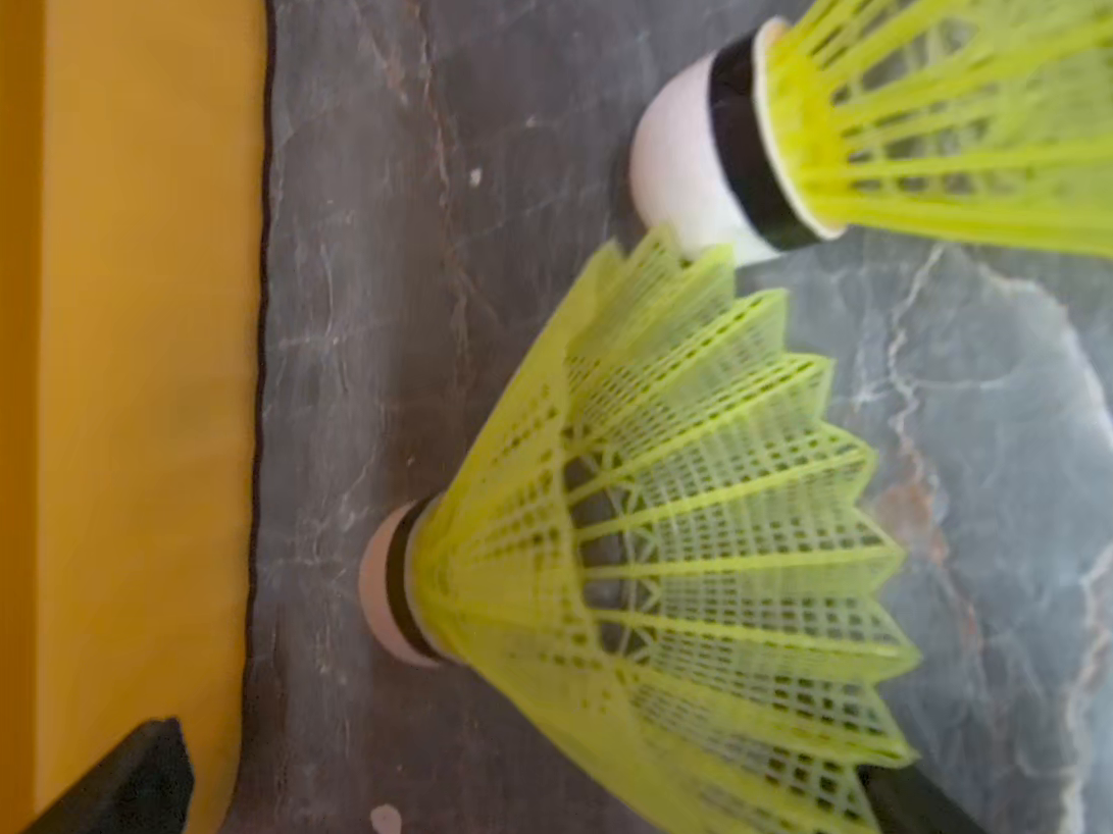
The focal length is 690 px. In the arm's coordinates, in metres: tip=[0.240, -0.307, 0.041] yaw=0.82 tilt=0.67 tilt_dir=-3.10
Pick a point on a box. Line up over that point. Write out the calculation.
Box: pixel (130, 305)
Going straight down, the gripper lands at: (583, 659)
Error right in the picture ≈ -0.064 m
Error up in the picture ≈ 0.059 m
Picture right, in the arm's axes = (cos(yaw), sin(yaw)) = (cos(0.82), sin(0.82)) = (0.682, 0.731)
Picture up, in the arm's axes = (-sin(yaw), cos(yaw)) = (-0.731, 0.682)
Move = error right * picture right + error up * picture up = -0.064 * (0.682, 0.731) + 0.059 * (-0.731, 0.682) = (-0.087, -0.007) m
Goal = tip + move = (0.240, -0.307) + (-0.087, -0.007) = (0.153, -0.314) m
Distance to move = sqrt((-0.087)^2 + (-0.007)^2) = 0.087 m
Lined up before the move (within 0.02 m)? 0.087 >= 0.02, so no
